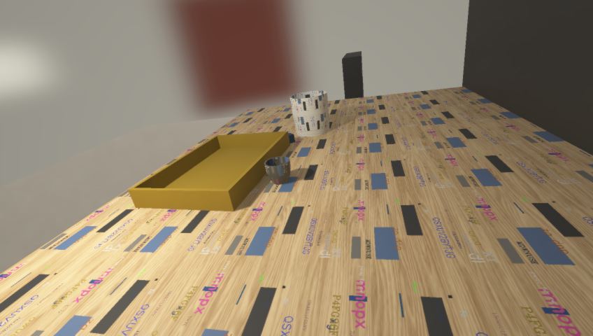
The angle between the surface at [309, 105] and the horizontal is 89 degrees.
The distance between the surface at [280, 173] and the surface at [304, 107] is 0.276 metres.
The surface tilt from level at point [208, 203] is 90 degrees.
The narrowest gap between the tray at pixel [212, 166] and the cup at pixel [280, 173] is 0.020 metres.
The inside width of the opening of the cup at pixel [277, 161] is 0.042 metres.
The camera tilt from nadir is 67 degrees.
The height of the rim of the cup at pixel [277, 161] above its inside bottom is 0.038 metres.
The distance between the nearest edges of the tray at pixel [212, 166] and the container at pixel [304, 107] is 0.063 metres.
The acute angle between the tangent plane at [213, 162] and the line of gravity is 90 degrees.
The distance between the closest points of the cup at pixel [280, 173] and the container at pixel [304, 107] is 0.228 metres.
